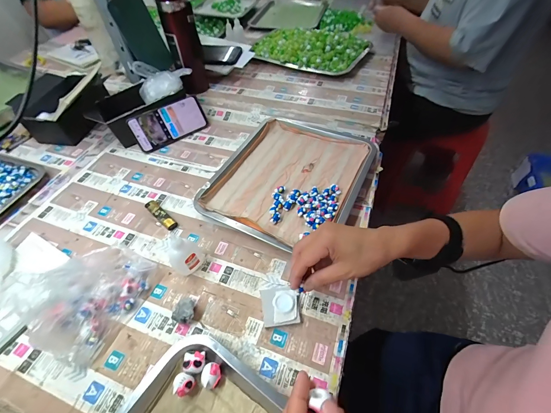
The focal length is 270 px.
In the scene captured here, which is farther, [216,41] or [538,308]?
[538,308]

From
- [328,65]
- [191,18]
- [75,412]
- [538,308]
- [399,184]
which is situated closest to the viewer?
[75,412]

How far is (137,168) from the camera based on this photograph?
1.850 feet

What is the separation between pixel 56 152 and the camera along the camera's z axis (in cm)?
60.1

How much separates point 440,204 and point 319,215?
3.828 ft

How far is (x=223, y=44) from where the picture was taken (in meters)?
0.702

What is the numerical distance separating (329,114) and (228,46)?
331mm

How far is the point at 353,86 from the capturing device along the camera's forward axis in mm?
659

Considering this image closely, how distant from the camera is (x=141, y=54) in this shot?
0.595 m

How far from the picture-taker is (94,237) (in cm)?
46.2

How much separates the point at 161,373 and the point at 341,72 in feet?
2.310

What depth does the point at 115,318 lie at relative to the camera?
0.369m

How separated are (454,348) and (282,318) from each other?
0.286m

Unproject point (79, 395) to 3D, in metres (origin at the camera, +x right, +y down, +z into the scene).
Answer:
(-0.236, 0.227, 0.319)

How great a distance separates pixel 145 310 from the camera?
38.0 cm

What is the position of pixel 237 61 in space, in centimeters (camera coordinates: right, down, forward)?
(-10.4, -39.3, 72.1)

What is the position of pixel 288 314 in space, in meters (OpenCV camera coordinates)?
(0.017, 0.144, 0.357)

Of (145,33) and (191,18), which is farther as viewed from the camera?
(145,33)

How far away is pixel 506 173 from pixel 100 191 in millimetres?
1755

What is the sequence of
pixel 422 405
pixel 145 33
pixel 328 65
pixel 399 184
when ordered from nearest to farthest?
pixel 422 405, pixel 145 33, pixel 328 65, pixel 399 184

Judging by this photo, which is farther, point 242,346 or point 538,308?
point 538,308

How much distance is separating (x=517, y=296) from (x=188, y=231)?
123.5 centimetres

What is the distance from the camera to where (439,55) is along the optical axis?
690mm
